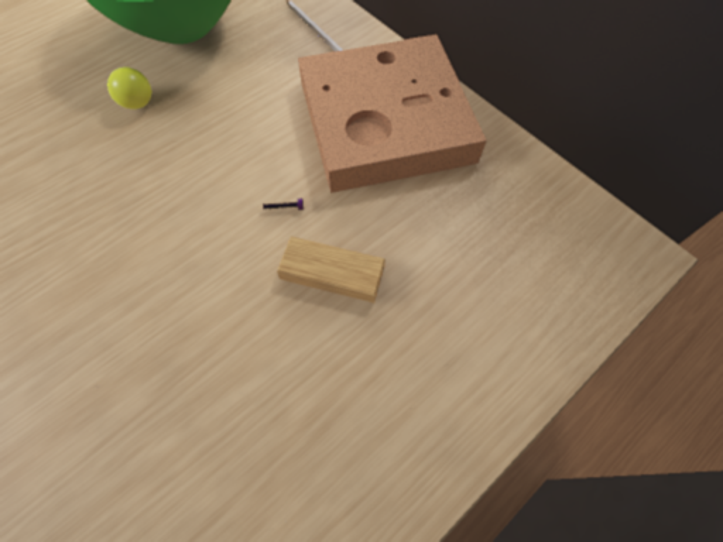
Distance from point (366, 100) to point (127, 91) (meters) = 0.234
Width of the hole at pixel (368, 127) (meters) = 0.044
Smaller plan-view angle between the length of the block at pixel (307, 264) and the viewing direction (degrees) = 76
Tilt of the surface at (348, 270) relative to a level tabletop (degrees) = 0
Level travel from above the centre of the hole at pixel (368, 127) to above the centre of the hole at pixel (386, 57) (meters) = 0.096
